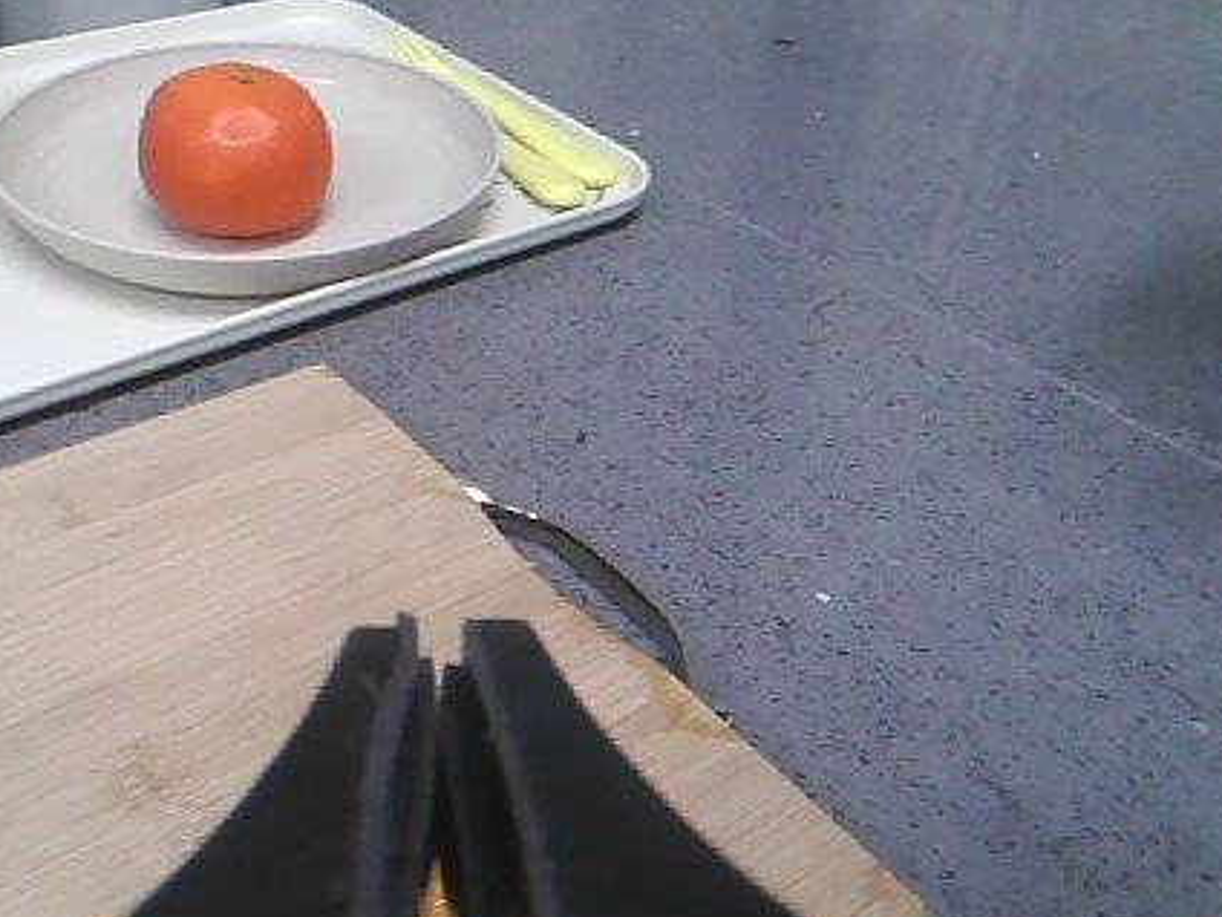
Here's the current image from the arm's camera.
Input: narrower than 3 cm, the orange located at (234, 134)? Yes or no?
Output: No.
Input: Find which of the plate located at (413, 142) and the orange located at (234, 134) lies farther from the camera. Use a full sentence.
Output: Out of the plate located at (413, 142) and the orange located at (234, 134), the one further from the camera is the plate.
